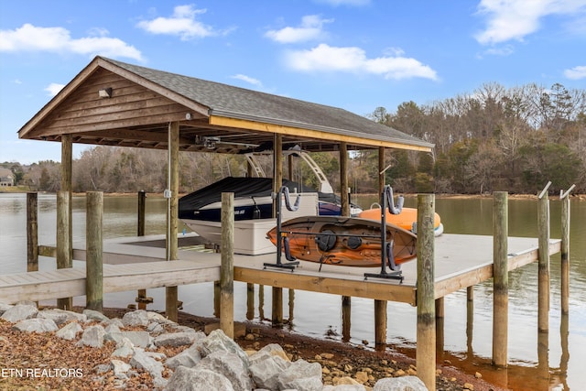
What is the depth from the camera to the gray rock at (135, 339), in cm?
633.2
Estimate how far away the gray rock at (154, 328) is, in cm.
760.5
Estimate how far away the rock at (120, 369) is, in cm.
503.9
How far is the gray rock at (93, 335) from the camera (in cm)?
578.9
